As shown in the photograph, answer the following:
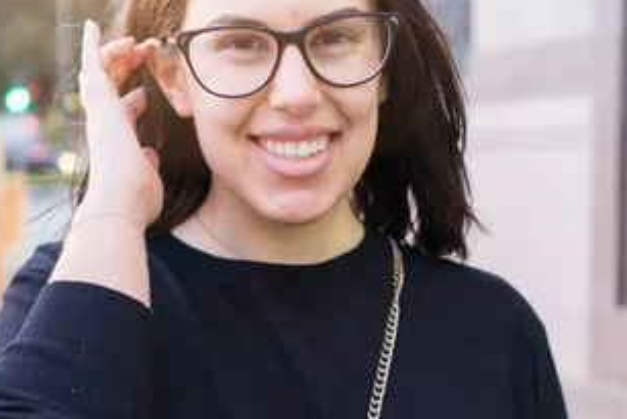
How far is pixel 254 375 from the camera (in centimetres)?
151

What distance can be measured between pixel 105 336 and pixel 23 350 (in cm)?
8

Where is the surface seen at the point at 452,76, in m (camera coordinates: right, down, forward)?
(0.17, -0.17, 1.79)

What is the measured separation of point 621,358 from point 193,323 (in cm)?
355

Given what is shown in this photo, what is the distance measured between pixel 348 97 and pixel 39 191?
43176 mm

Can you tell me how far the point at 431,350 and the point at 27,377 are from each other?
1.55 feet

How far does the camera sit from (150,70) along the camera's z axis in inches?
65.2

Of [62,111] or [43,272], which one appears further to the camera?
[62,111]

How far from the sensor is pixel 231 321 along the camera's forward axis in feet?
5.01

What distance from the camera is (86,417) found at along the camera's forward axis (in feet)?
4.34

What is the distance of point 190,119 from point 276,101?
27cm

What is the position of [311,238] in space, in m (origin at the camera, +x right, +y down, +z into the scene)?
(0.00, 0.03, 1.60)

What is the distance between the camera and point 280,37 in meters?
1.47

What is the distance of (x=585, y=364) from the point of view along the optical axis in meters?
5.10

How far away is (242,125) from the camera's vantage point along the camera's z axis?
59.3 inches

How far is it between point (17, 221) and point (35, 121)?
124 ft

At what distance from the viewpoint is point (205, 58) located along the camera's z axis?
1.49 meters

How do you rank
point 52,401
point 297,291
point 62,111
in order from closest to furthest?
1. point 52,401
2. point 297,291
3. point 62,111

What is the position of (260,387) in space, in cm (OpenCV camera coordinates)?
(-6, 19, 150)

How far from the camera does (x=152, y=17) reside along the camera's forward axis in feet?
5.26

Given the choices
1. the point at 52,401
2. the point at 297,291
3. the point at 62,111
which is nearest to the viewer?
the point at 52,401

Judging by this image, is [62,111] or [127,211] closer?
[127,211]

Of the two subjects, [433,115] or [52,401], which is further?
[433,115]
